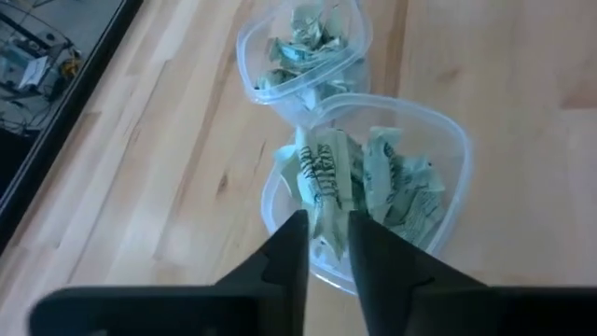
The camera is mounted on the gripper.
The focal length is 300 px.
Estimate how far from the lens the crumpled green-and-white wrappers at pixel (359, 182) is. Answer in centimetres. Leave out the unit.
14.2
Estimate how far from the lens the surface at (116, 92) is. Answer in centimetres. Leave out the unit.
37.9
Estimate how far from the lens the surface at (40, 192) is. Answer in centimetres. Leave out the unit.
35.2
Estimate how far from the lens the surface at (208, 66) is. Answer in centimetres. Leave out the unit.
31.9
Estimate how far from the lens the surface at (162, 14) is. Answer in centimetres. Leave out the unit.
41.8
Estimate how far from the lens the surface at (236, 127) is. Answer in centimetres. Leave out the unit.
26.2
